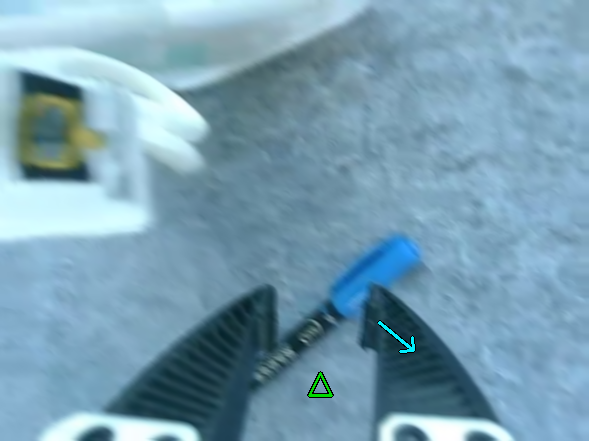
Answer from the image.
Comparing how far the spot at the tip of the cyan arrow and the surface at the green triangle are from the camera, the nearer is the spot at the tip of the cyan arrow.
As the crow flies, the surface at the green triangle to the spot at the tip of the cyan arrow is 9 cm.
